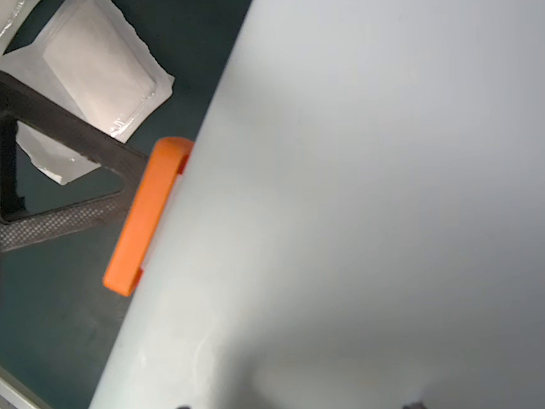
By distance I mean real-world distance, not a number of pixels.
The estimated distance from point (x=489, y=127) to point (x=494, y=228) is 21 mm.
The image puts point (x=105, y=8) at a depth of 287 mm.
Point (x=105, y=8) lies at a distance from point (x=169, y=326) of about 248 mm.
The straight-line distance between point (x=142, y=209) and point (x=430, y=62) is 85 mm.
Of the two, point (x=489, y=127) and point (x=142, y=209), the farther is point (x=142, y=209).
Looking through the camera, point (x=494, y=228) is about 94 mm away.
